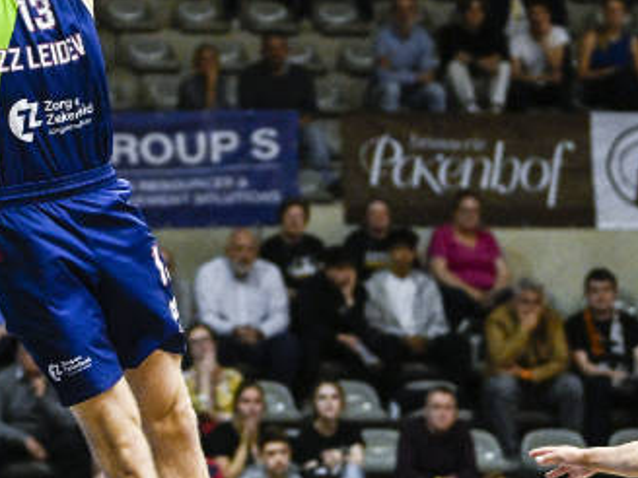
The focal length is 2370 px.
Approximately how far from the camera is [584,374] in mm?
15105

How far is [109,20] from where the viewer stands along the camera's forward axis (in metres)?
18.2

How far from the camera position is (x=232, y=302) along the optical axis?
15129 millimetres

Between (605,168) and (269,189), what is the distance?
2.46 meters

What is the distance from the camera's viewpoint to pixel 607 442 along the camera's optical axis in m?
14.8

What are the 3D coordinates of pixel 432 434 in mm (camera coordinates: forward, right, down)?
(13546, 641, 1104)

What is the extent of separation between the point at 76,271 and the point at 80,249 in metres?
0.06

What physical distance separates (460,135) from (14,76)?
400 inches

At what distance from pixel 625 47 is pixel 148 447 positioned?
11295 mm

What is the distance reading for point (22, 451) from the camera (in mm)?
13972

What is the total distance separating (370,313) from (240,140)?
170 centimetres

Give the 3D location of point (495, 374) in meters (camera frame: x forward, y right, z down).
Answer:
(15.09, 1.11, 0.85)

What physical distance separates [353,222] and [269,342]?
1826mm

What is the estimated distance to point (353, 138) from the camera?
652 inches

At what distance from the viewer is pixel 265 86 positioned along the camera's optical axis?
16.9 metres

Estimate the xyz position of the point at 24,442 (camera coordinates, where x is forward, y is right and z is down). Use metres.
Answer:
(13.82, -1.72, 1.19)

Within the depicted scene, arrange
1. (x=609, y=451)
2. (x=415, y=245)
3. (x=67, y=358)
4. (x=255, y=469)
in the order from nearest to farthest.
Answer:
(x=67, y=358)
(x=609, y=451)
(x=255, y=469)
(x=415, y=245)

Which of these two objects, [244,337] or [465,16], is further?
[465,16]

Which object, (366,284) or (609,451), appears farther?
(366,284)

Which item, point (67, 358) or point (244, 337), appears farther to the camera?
point (244, 337)

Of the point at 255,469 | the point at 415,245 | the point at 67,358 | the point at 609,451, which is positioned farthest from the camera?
the point at 415,245

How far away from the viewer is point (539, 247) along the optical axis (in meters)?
16.9

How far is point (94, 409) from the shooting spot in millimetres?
6683
